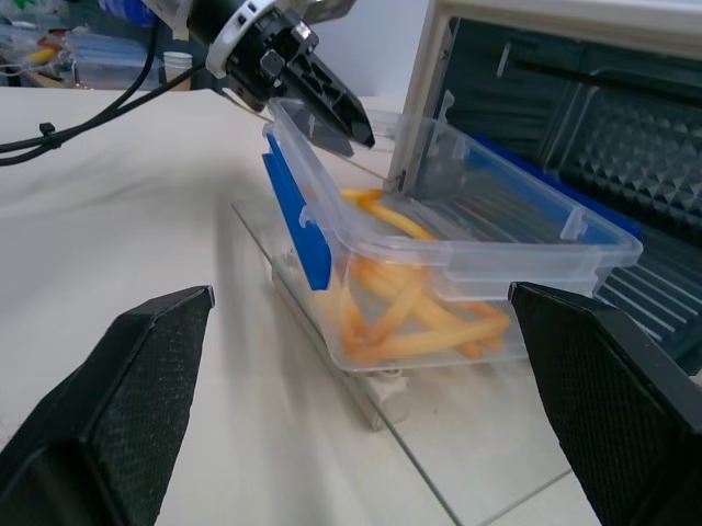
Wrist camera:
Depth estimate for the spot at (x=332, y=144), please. It's 317 mm away.
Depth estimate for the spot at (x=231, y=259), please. It's 291 mm away.
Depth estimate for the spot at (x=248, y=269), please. It's 283 mm away.
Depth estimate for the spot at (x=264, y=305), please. It's 254 mm away.
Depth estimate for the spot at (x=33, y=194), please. It's 326 mm away.
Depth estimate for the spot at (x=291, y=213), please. It's 206 mm away.
